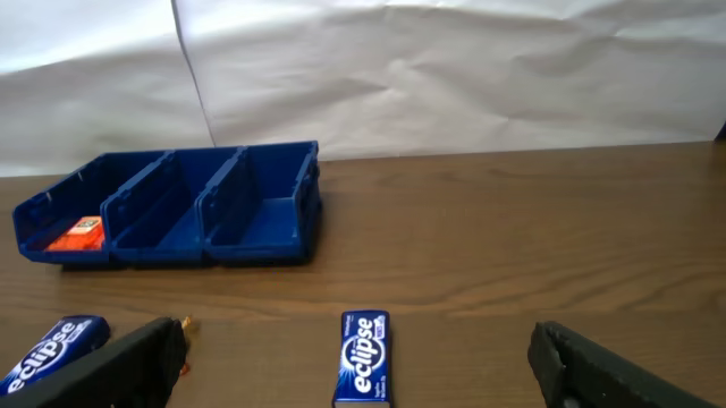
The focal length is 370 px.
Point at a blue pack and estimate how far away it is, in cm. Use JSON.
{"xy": [364, 373], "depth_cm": 24.3}
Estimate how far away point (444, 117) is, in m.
0.575
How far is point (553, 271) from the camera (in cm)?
35.7
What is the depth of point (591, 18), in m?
0.494
